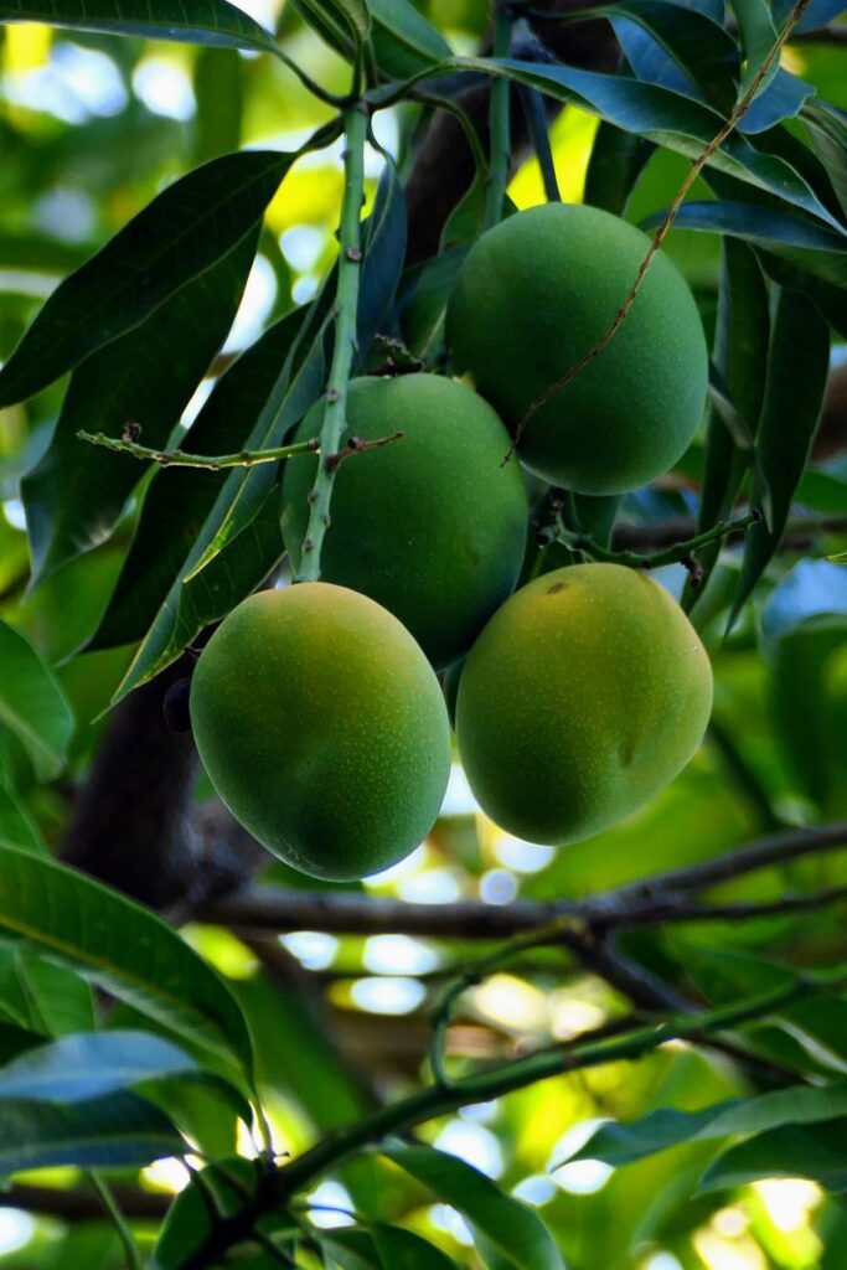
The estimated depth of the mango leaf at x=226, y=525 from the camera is 725mm.
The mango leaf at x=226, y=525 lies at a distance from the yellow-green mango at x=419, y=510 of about 62mm.
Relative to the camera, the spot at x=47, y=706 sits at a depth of 930mm.
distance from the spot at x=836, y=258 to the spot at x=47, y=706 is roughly 349mm
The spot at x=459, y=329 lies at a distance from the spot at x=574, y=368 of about 59mm.
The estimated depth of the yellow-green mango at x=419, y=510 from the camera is 746mm.
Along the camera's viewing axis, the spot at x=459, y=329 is 810mm out.
